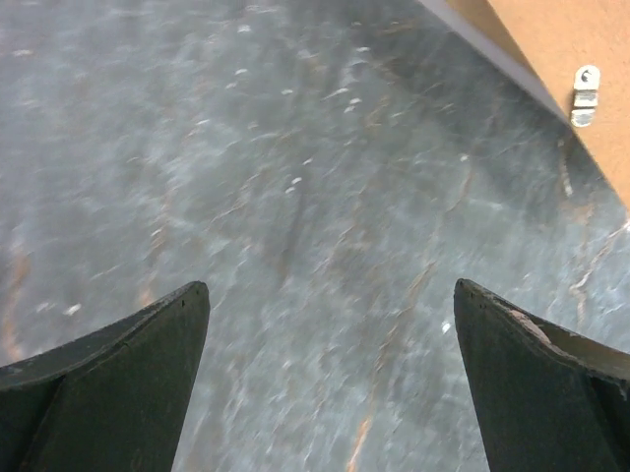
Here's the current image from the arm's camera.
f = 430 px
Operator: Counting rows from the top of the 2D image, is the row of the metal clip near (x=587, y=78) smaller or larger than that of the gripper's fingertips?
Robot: The row number is smaller for the metal clip near (x=587, y=78).
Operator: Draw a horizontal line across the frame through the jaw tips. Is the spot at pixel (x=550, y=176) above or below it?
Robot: The spot at pixel (x=550, y=176) appears above the jaw tips in the frame.
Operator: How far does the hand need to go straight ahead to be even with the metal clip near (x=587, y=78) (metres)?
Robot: That'd be 0.071m.
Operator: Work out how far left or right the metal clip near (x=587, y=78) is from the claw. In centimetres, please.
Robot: 10.1cm right or so.
